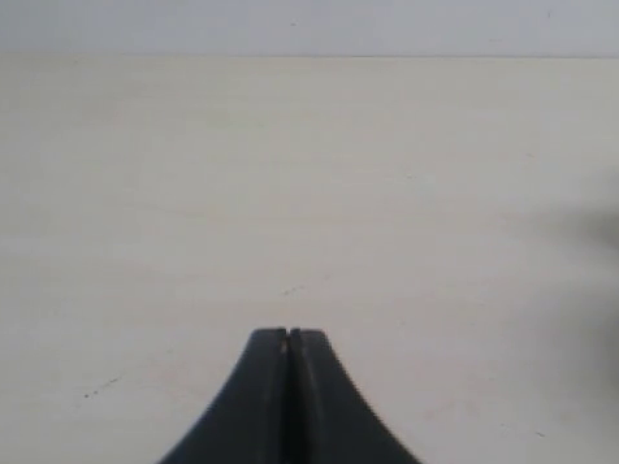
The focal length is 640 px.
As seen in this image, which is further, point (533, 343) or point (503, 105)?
point (503, 105)

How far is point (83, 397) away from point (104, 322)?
0.051 metres

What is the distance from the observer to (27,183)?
0.477m

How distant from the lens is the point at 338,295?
378mm

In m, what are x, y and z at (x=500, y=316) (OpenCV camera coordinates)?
(0.105, 0.047, 0.362)

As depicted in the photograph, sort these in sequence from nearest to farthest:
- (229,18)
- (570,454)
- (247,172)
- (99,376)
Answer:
(570,454) → (99,376) → (247,172) → (229,18)

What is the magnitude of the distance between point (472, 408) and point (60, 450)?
0.194 meters

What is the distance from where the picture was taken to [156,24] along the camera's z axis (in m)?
0.641

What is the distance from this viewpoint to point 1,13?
0.647 metres

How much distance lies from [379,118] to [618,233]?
0.697 feet

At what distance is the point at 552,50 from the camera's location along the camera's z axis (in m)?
0.635

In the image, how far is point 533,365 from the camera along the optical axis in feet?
1.093

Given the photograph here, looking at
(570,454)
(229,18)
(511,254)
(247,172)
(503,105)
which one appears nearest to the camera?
(570,454)

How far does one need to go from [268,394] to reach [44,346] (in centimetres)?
29.7

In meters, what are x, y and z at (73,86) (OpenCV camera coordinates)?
(-0.226, -0.140, 0.604)

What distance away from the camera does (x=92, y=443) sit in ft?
0.990

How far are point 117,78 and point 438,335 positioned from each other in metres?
0.424

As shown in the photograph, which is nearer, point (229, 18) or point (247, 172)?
point (247, 172)

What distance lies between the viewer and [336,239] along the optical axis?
41.9cm

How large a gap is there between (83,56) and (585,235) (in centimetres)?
51.3

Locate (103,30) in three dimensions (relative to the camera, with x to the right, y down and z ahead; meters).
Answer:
(-0.212, -0.208, 0.649)

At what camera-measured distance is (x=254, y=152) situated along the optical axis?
1.665ft

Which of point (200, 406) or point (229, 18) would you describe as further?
point (229, 18)
